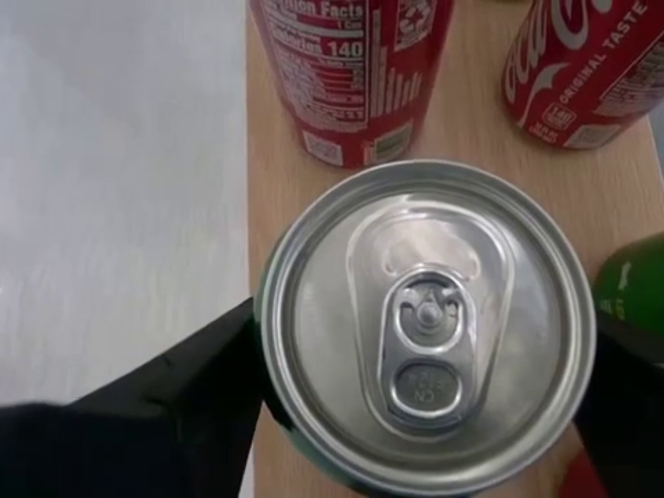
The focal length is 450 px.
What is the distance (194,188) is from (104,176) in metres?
0.075

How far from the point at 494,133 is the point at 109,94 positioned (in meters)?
0.335

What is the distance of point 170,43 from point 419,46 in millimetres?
345

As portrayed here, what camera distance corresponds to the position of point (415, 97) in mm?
158

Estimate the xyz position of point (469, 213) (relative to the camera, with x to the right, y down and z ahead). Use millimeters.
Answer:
(24, -6, 77)

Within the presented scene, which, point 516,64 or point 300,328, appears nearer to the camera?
point 300,328

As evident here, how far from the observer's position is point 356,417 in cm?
7.2

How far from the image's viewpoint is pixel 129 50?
404 millimetres

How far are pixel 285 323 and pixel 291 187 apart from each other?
13.8 centimetres

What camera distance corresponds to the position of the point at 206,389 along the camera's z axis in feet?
0.229

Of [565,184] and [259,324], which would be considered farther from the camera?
[565,184]

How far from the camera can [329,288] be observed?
0.077m

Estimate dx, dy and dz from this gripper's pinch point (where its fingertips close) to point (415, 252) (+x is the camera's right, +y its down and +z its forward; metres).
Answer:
(-0.004, -0.018, -0.033)

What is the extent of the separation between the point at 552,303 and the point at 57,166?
0.412 metres

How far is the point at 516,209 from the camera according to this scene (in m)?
0.077

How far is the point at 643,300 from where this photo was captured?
0.470ft

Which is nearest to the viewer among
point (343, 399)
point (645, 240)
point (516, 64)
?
point (343, 399)

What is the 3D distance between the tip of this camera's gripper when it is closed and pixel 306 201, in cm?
11.0

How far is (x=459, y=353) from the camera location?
0.226 ft

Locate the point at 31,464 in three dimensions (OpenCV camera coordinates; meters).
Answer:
(-0.025, 0.018, 0.039)

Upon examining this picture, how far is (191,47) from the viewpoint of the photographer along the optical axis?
1.320 feet

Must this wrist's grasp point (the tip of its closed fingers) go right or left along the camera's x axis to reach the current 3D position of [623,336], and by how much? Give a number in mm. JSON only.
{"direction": "right", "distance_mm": 34}

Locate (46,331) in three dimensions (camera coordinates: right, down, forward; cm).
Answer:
(-21.5, 6.2, 35.0)

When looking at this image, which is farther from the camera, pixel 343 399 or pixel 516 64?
pixel 516 64

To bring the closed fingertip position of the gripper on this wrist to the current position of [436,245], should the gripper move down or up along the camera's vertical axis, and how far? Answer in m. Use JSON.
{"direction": "up", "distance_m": 0.019}

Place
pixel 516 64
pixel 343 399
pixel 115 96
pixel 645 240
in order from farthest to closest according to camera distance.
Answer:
pixel 115 96 > pixel 516 64 > pixel 645 240 > pixel 343 399

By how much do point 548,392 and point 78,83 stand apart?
1.468ft
